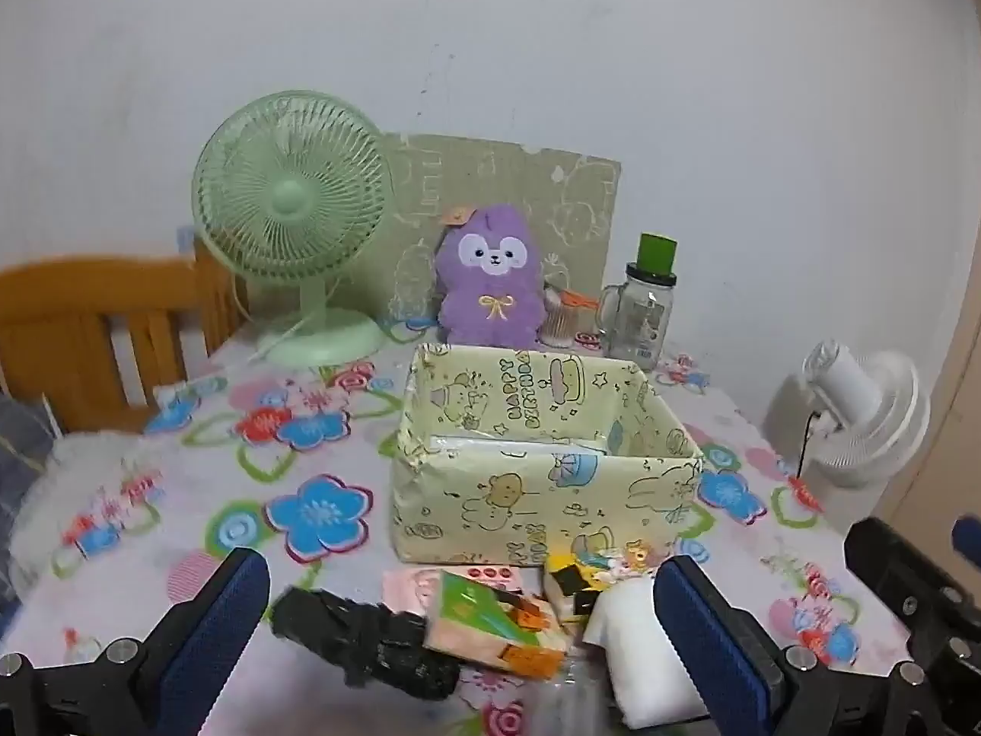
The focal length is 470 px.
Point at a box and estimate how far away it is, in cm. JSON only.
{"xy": [482, 503], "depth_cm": 26.9}
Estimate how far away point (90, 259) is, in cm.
58.1
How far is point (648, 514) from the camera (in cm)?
28.8
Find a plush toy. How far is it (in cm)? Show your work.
Location: (485, 262)
Endpoints: (442, 282), (540, 274)
Span in the image = sqrt((540 - 442)^2 + (282 - 274)^2) = 98 px
Physical span ≈ 13.2 cm
Depth = focal length * physical span / span in the image = 470 * 13.2 / 98 = 63.3 cm
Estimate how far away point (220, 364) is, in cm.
54.0
